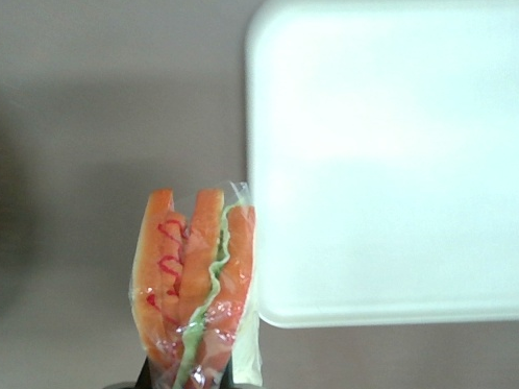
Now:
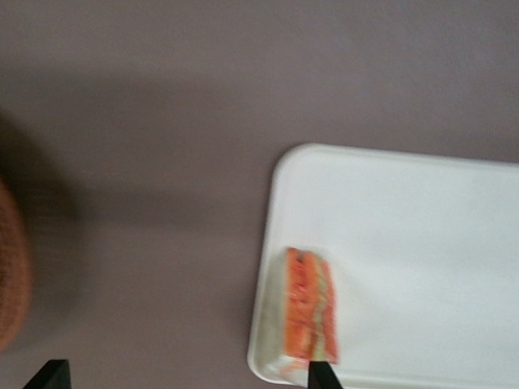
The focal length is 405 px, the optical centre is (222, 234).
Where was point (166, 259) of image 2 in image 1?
[133, 191]
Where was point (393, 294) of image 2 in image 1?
[419, 200]
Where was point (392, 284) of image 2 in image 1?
[417, 186]
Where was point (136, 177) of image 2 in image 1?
[76, 87]
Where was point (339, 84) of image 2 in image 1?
out of view
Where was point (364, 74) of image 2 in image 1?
out of view
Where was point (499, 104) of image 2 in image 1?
out of view
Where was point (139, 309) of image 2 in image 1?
[112, 260]
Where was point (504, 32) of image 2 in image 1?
out of view
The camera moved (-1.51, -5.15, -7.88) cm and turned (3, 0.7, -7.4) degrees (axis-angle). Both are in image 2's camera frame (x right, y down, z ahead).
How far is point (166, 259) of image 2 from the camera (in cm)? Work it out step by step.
Match in image 1: (133, 191)
Lens distortion: small
Corrected for the turn = (133, 191) rotated by (-3, -0.7, 7.4) degrees = (133, 201)
Shift in y = 201 - 259 = -58 px
Pixels from centre = 201 - 234 = -33 px
Depth = (focal length × move down - pixels from centre × move ahead) / shift = (405 × (-5.15) - (-33) × (-7.88)) / (-58) = (-2085.75 - 260.04) / (-58) = -2345.79 / (-58) = 40.4 cm
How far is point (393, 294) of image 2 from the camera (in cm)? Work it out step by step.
Match in image 1: (419, 200)
Lens distortion: small
Corrected for the turn = (419, 200) rotated by (-3, -0.7, 7.4) degrees = (414, 246)
Shift in y = 246 - 294 = -48 px
Pixels from centre = 246 - 234 = 12 px
Depth = (focal length × move down - pixels from centre × move ahead) / shift = (405 × (-5.15) - 12 × (-7.88)) / (-48) = (-2085.75 - (-94.56)) / (-48) = -1991.19 / (-48) = 41.5 cm
